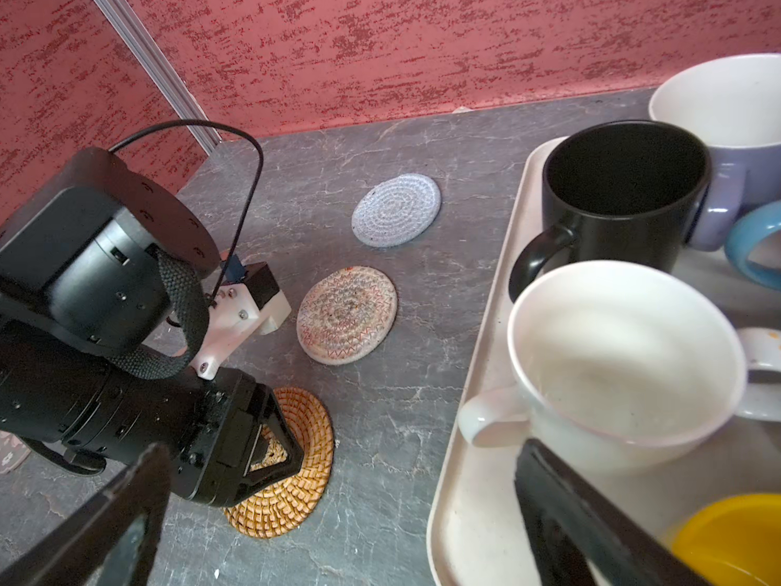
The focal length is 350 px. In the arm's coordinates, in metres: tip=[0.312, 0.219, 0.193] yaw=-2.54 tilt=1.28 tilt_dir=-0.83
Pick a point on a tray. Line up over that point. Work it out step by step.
Tray: pixel (475, 537)
Going straight down, the gripper lands at: (458, 557)
Error right in the picture ~ 0.012 m
Error up in the picture ~ 0.009 m
Picture right, in the arm's axes = (cos(yaw), sin(yaw)) = (cos(-2.54), sin(-2.54)) = (-0.824, -0.566)
Picture up, in the arm's axes = (-sin(yaw), cos(yaw)) = (0.566, -0.824)
Move = error right * picture right + error up * picture up = 0.012 * (-0.824, -0.566) + 0.009 * (0.566, -0.824) = (-0.005, -0.014) m
New position = tip + move = (0.312, 0.219) + (-0.005, -0.014) = (0.307, 0.205) m
Length of the move = sqrt((-0.005)**2 + (-0.014)**2) = 0.015 m
Lined up before the move (within 0.02 m)? 0.015 < 0.02, so yes
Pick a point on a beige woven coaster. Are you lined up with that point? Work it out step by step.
Beige woven coaster: pixel (270, 513)
Going straight down, the gripper lands at: (458, 557)
Error right in the picture ~ -0.133 m
Error up in the picture ~ 0.033 m
Picture right, in the arm's axes = (cos(yaw), sin(yaw)) = (cos(-2.54), sin(-2.54)) = (-0.824, -0.566)
Picture up, in the arm's axes = (-sin(yaw), cos(yaw)) = (0.566, -0.824)
Move = error right * picture right + error up * picture up = -0.133 * (-0.824, -0.566) + 0.033 * (0.566, -0.824) = (0.128, 0.048) m
New position = tip + move = (0.312, 0.219) + (0.128, 0.048) = (0.440, 0.267) m
Length of the move = sqrt(0.128**2 + 0.048**2) = 0.137 m
Lined up (within 0.02 m)? 0.137 >= 0.02, so no
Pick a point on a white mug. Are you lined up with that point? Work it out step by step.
White mug: pixel (629, 358)
Going straight down, the gripper lands at: (458, 557)
Error right in the picture ~ 0.123 m
Error up in the picture ~ 0.075 m
Picture right, in the arm's axes = (cos(yaw), sin(yaw)) = (cos(-2.54), sin(-2.54)) = (-0.824, -0.566)
Picture up, in the arm's axes = (-sin(yaw), cos(yaw)) = (0.566, -0.824)
Move = error right * picture right + error up * picture up = 0.123 * (-0.824, -0.566) + 0.075 * (0.566, -0.824) = (-0.059, -0.131) m
New position = tip + move = (0.312, 0.219) + (-0.059, -0.131) = (0.253, 0.088) m
Length of the move = sqrt((-0.059)**2 + (-0.131)**2) = 0.144 m
Lined up (within 0.02 m)? 0.144 >= 0.02, so no
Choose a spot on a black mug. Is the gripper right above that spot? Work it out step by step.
Black mug: pixel (629, 172)
Going straight down, the gripper lands at: (458, 557)
Error right in the picture ~ 0.172 m
Error up in the picture ~ 0.176 m
Picture right, in the arm's axes = (cos(yaw), sin(yaw)) = (cos(-2.54), sin(-2.54)) = (-0.824, -0.566)
Picture up, in the arm's axes = (-sin(yaw), cos(yaw)) = (0.566, -0.824)
Move = error right * picture right + error up * picture up = 0.172 * (-0.824, -0.566) + 0.176 * (0.566, -0.824) = (-0.042, -0.242) m
New position = tip + move = (0.312, 0.219) + (-0.042, -0.242) = (0.270, -0.023) m
Length of the move = sqrt((-0.042)**2 + (-0.242)**2) = 0.246 m
Lined up (within 0.02 m)? 0.246 >= 0.02, so no
